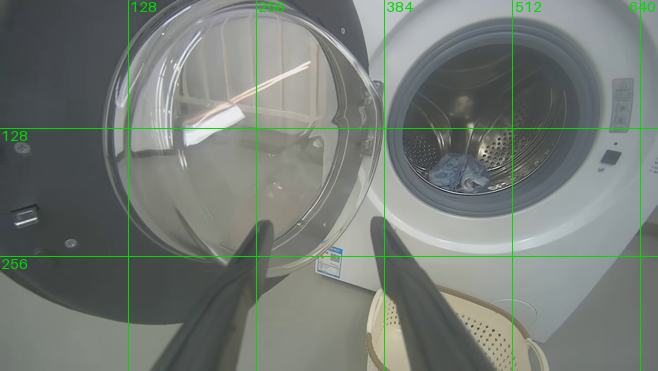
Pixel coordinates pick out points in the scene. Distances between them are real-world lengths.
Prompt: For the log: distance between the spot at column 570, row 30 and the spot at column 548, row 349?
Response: about 67.5 centimetres

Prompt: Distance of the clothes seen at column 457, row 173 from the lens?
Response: about 59.3 centimetres

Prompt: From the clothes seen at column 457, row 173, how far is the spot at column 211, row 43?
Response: about 56.7 centimetres

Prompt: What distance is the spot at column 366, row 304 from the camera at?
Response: about 66.5 centimetres

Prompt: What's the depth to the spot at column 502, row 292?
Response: about 54.4 centimetres

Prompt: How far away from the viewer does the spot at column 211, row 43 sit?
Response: about 20.0 centimetres

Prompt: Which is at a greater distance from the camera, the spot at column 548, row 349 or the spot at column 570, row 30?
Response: the spot at column 548, row 349

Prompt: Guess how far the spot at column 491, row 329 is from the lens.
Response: about 51.9 centimetres

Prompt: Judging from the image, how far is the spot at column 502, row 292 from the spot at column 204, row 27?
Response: about 68.7 centimetres

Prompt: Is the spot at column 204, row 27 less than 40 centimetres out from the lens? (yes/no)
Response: yes

